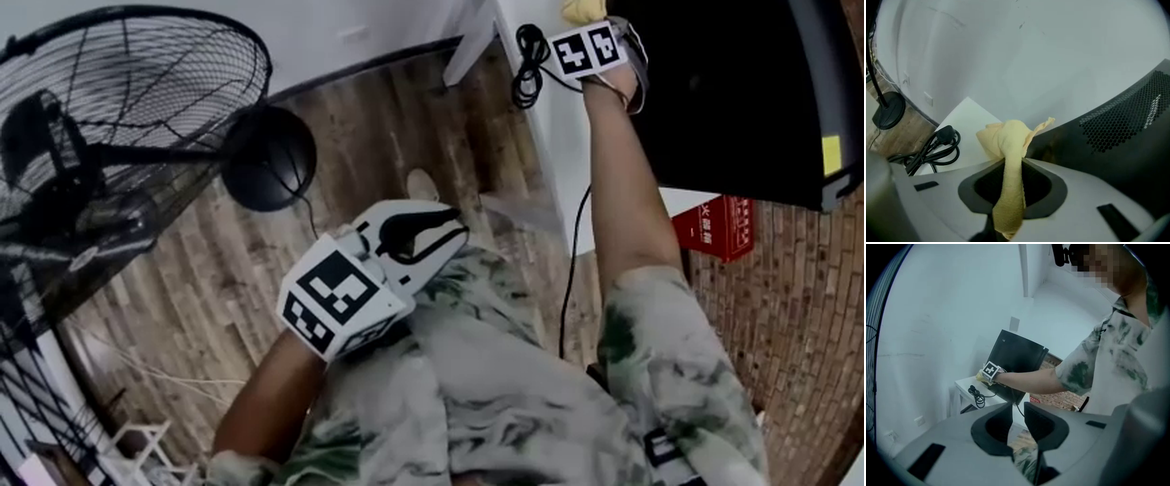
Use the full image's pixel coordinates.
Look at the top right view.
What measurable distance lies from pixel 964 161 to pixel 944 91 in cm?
38.5

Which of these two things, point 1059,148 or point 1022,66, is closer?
point 1059,148

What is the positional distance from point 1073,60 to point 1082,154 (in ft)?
0.99

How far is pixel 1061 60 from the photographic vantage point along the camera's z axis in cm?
22.1

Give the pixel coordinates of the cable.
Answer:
(930, 149)

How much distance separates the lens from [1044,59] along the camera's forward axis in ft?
0.74

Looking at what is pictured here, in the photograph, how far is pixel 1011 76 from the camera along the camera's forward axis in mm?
276

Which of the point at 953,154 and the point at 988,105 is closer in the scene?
the point at 953,154

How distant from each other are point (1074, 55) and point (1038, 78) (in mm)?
152

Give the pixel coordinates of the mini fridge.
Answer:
(1121, 141)

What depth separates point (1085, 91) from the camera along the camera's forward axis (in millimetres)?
273

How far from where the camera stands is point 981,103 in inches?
13.54

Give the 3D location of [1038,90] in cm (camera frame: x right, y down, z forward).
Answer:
(7.9, -11.9, 29.9)

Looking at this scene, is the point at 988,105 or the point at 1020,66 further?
the point at 988,105

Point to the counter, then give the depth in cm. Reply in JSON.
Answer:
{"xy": [967, 117], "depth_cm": 20.4}

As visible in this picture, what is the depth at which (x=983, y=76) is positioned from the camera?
276mm

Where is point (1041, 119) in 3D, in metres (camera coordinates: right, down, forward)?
(0.112, -0.009, 0.377)

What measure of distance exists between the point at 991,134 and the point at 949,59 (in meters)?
0.38

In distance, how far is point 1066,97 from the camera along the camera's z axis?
0.30 m

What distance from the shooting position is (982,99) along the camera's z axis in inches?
13.11
